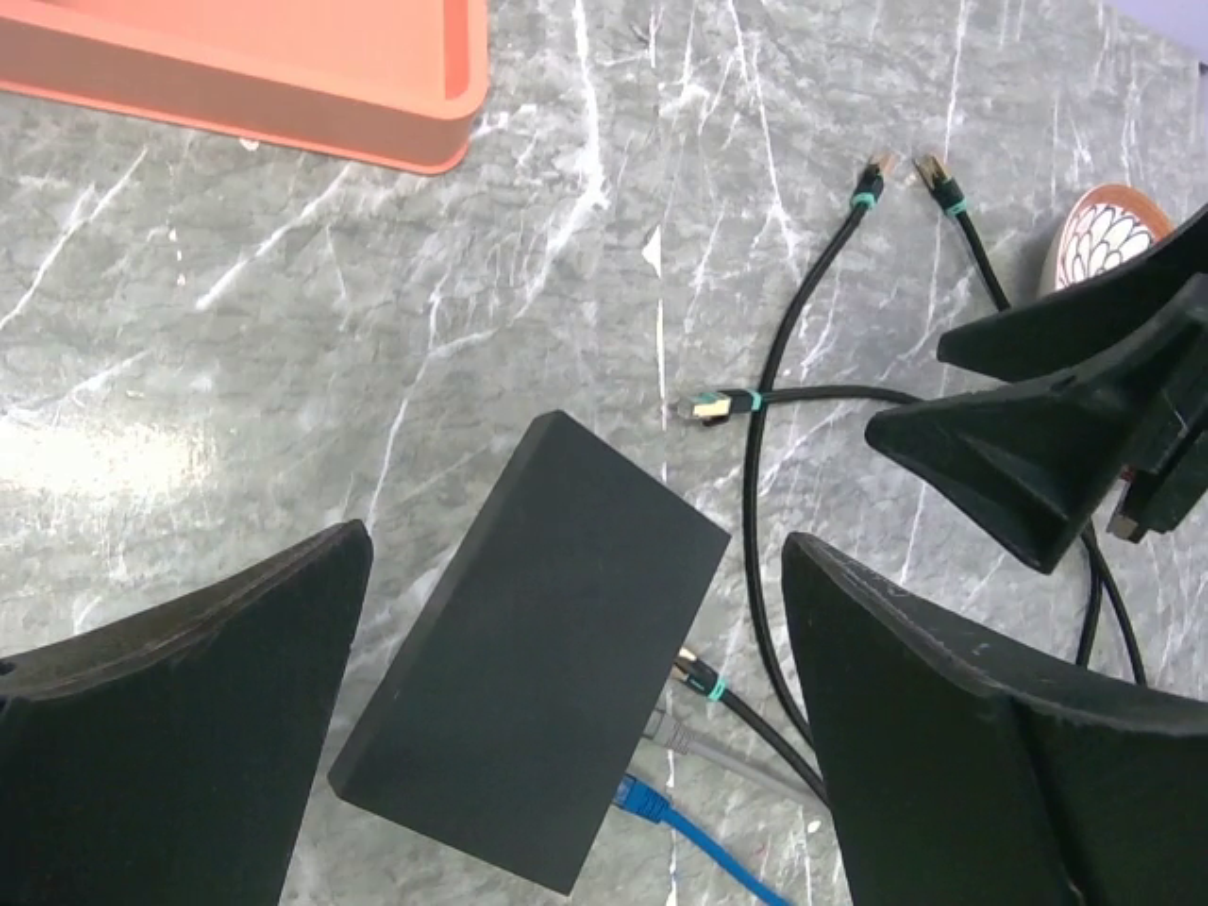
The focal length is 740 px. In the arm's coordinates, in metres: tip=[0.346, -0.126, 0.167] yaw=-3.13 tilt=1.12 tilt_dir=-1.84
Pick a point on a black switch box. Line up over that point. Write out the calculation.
Black switch box: at (497, 735)
Spot straight below the gripper: (387, 559)
Error right in the picture ≈ 0.037 m
Error up in the picture ≈ -0.064 m
Picture right, in the arm's axes = (cos(yaw), sin(yaw)) = (cos(-3.13), sin(-3.13)) = (-1.000, -0.012)
Picture up, in the arm's axes = (-sin(yaw), cos(yaw)) = (0.012, -1.000)
Move = error right × picture right + error up × picture up = 0.037 × (-1.000, -0.012) + (-0.064) × (0.012, -1.000) = (-0.038, 0.064) m
Target = tip + move = (0.346, -0.126) + (-0.038, 0.064) = (0.308, -0.062) m
Length of the move = √((-0.038)² + 0.064²) = 0.074 m
Already lined up (within 0.02 m)? 0.074 ≥ 0.02, so no
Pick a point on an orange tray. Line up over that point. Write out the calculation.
Orange tray: at (367, 80)
Spot straight below the gripper: (387, 559)
Error right in the picture ≈ -0.024 m
Error up in the picture ≈ 0.180 m
Picture right, in the arm's axes = (cos(yaw), sin(yaw)) = (cos(-3.13), sin(-3.13)) = (-1.000, -0.012)
Picture up, in the arm's axes = (-sin(yaw), cos(yaw)) = (0.012, -1.000)
Move = error right × picture right + error up × picture up = -0.024 × (-1.000, -0.012) + 0.180 × (0.012, -1.000) = (0.026, -0.180) m
Target = tip + move = (0.346, -0.126) + (0.026, -0.180) = (0.372, -0.306) m
Length of the move = √(0.026² + (-0.180)²) = 0.182 m
Already lined up (within 0.02 m)? 0.182 ≥ 0.02, so no
